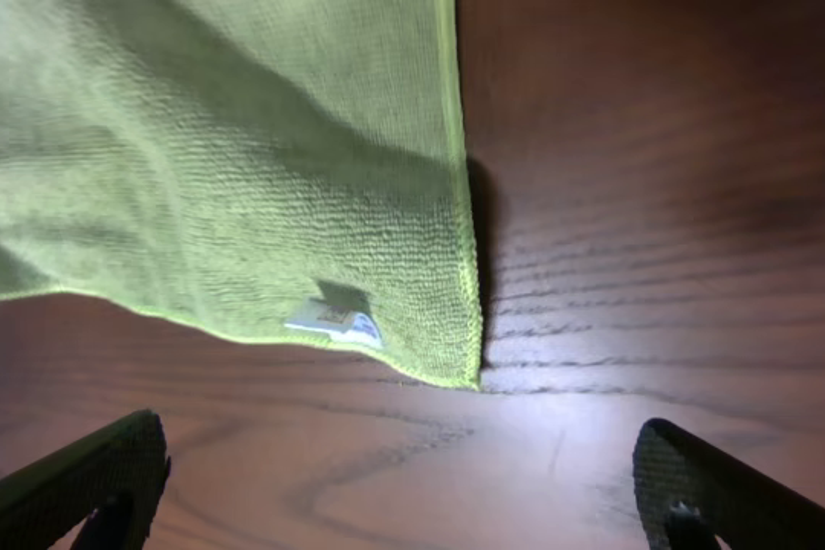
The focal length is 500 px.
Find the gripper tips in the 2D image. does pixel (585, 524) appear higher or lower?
lower
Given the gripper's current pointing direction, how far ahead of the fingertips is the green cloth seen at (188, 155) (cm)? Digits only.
9.2
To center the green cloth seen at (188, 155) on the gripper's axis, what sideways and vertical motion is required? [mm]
left: 69, then up: 39
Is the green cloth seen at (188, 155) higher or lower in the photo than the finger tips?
higher
